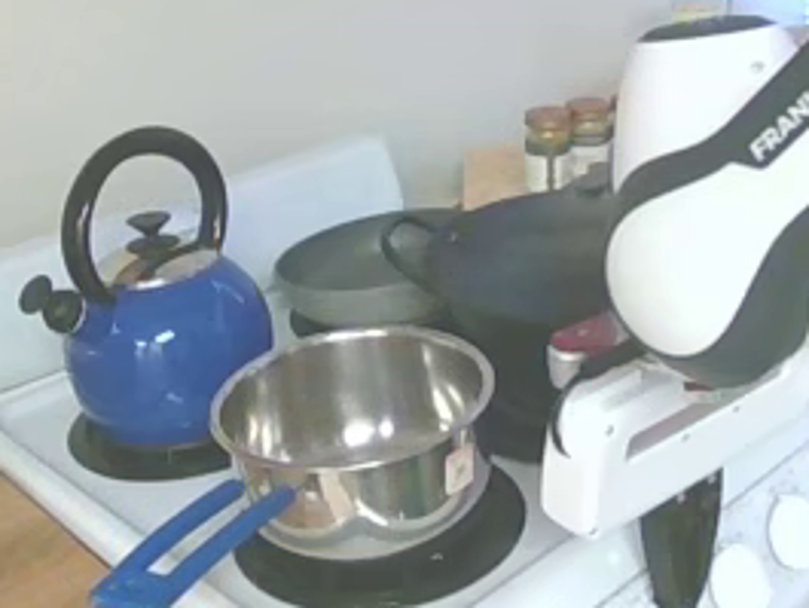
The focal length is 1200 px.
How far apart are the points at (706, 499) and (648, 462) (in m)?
0.08
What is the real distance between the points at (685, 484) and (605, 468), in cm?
7.6
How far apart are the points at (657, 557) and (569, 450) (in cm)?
13.3
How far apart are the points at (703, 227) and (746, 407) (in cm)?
24.5
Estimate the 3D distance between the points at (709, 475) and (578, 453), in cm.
12.0
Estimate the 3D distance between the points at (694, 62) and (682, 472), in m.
0.23
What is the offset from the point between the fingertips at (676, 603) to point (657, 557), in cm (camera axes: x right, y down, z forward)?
-1.5, -3.3, -2.0
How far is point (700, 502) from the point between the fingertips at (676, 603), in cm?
7.5
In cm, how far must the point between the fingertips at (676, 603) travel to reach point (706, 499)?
7.5
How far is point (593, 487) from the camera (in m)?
0.60
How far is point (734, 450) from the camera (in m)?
0.68
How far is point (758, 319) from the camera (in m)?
0.46
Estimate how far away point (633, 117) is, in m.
0.59
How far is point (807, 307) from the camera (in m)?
0.47
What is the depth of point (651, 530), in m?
0.69
